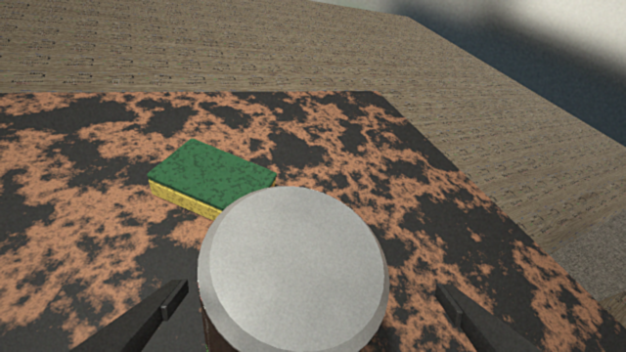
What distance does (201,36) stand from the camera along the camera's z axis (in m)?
2.45

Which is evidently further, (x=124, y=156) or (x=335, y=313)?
(x=124, y=156)

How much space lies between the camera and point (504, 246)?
289 millimetres

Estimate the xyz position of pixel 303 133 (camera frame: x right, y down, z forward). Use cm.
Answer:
(-1.2, -5.4, 34.7)

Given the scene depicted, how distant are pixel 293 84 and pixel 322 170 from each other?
2064mm

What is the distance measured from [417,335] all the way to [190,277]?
171 millimetres

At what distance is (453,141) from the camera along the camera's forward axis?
86.34 inches

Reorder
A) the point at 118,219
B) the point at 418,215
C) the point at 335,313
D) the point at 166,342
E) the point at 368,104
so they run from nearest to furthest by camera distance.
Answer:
the point at 335,313
the point at 166,342
the point at 118,219
the point at 418,215
the point at 368,104

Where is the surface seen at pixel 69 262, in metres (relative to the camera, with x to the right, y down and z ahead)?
(-0.162, 0.058, 0.181)

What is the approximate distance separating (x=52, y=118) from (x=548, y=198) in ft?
8.37

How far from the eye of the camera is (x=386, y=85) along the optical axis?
2674mm

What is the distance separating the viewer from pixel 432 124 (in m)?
2.31

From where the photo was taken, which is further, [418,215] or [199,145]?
[418,215]

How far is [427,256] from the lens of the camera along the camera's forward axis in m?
0.26

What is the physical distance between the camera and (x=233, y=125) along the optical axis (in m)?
0.32

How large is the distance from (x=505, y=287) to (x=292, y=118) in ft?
0.97

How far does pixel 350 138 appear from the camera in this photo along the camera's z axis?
36.5 cm

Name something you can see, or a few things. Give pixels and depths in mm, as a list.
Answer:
- can [290,275]: 96 mm
- sponge [206,178]: 226 mm
